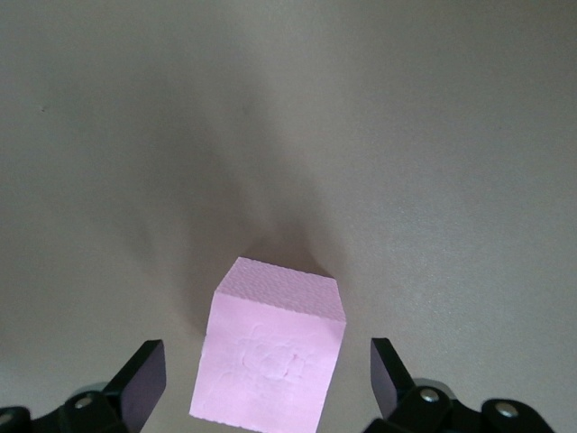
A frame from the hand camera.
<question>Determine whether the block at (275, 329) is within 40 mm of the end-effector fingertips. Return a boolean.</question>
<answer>True</answer>
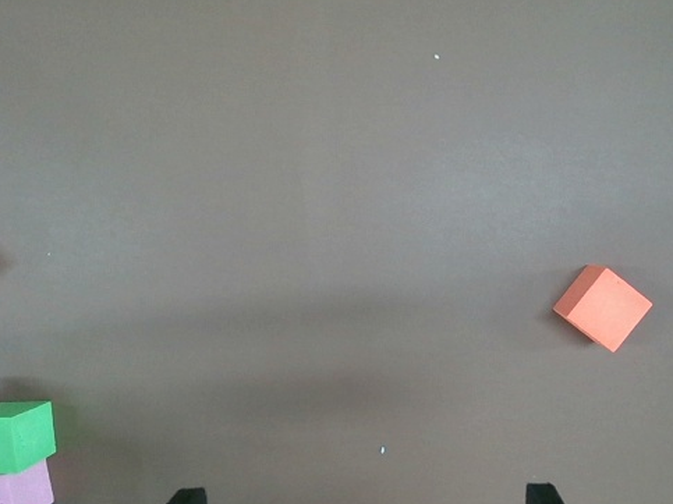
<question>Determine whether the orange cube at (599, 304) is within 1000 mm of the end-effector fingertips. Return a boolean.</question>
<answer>True</answer>
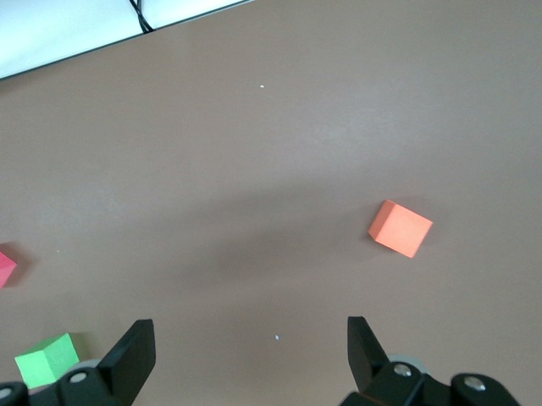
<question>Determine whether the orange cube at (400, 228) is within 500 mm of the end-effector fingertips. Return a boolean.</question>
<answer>True</answer>
